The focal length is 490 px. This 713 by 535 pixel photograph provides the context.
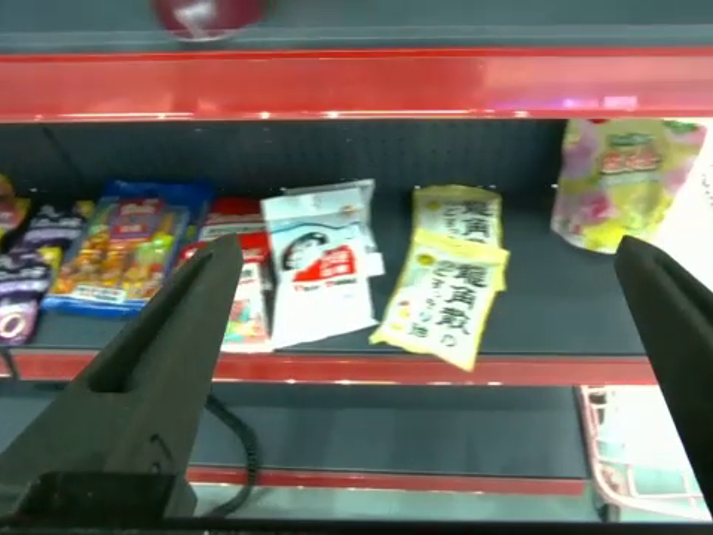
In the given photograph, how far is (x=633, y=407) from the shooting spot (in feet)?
3.244

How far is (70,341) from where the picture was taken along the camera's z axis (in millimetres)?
687

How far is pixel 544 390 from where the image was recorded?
3.217 feet

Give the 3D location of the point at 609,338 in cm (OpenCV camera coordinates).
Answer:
(33.1, 9.3, 62.2)

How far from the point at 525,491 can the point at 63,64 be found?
94.9cm

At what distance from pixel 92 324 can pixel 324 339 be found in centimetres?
32.1

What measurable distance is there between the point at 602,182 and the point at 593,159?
0.109 ft

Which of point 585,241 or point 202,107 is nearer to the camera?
point 202,107

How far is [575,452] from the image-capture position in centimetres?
90.9

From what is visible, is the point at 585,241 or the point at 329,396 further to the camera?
the point at 329,396

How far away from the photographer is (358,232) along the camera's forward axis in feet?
2.253

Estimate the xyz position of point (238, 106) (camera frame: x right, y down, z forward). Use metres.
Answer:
(-0.073, -0.101, 0.314)

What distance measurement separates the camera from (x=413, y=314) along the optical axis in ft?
2.067

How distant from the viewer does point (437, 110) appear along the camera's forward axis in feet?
0.999

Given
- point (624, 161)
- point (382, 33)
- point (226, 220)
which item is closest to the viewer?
point (382, 33)

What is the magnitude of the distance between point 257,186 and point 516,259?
422 millimetres

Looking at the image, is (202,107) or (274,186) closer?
(202,107)

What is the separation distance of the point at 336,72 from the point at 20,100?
0.664ft

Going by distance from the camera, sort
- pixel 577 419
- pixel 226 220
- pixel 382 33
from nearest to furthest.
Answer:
pixel 382 33
pixel 226 220
pixel 577 419

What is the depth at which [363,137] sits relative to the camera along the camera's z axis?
72.7cm

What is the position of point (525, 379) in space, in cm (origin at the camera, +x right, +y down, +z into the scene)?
(22.3, 14.9, 63.8)

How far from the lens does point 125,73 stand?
1.015 ft

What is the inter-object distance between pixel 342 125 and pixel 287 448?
62.4cm
